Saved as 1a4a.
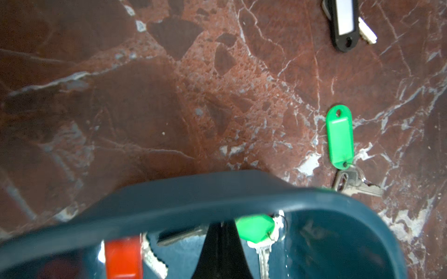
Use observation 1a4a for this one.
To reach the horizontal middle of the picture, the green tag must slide left.
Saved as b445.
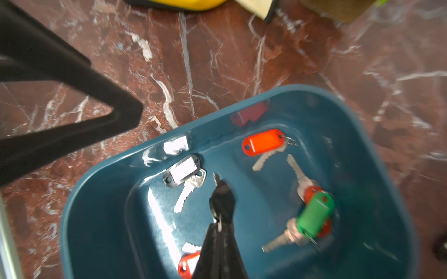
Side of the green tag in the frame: right.
